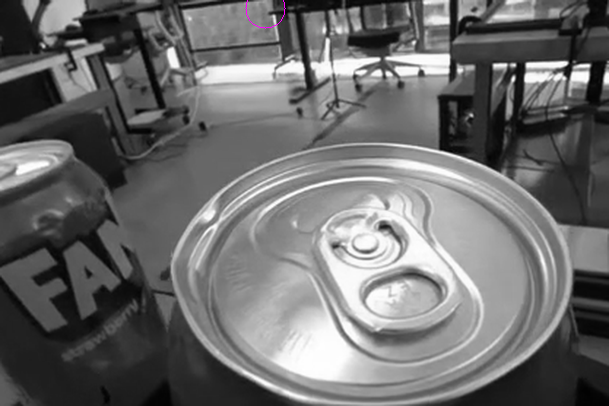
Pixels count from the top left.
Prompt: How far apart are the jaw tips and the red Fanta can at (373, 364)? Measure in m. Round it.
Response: 0.05

